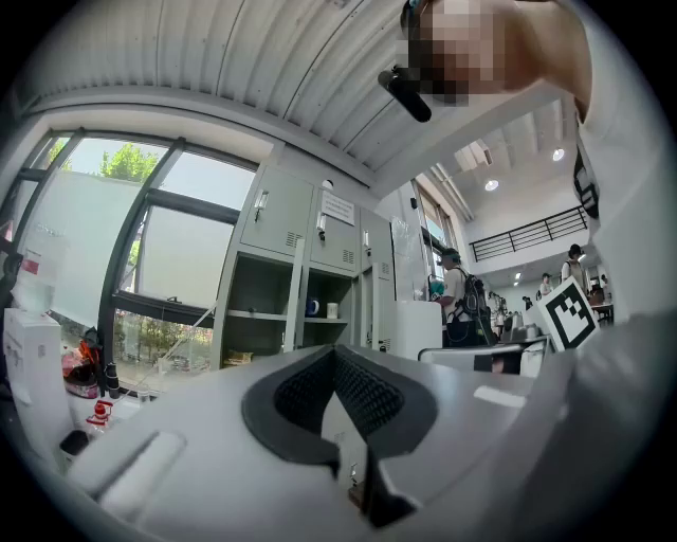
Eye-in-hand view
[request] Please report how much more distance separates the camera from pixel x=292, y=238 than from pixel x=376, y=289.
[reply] The gap is 10.0 centimetres.
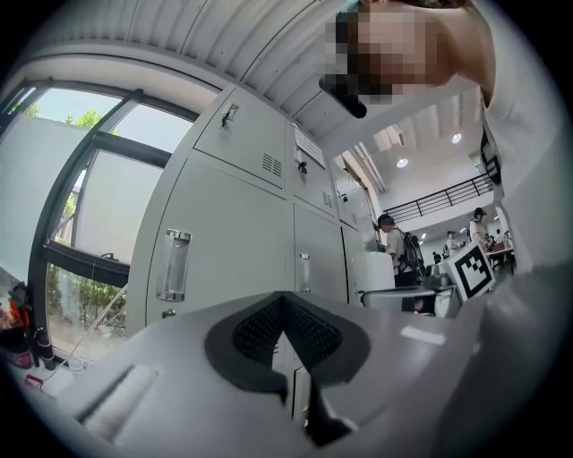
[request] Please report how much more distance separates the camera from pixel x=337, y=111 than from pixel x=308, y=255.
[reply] The gap is 94.6 centimetres.
